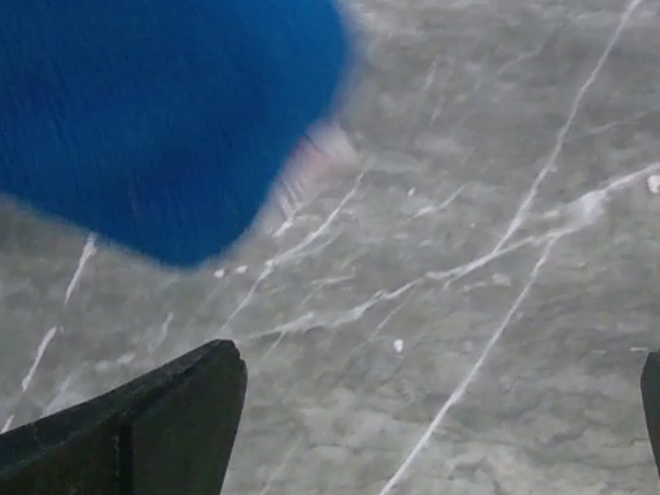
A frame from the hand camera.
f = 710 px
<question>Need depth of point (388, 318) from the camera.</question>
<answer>approximately 0.315 m</answer>
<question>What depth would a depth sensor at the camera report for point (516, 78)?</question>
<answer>approximately 0.348 m</answer>
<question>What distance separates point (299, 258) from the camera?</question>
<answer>approximately 0.337 m</answer>
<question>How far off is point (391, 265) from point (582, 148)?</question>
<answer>approximately 0.108 m</answer>
